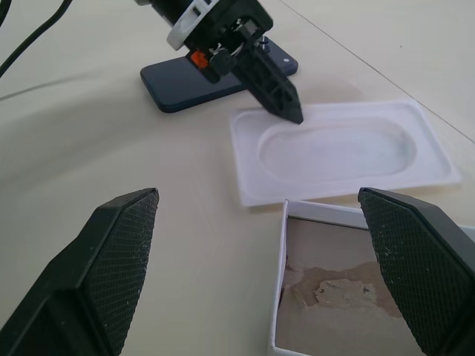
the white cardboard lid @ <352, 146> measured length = 183 millimeters.
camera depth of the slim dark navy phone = 290 millimeters.
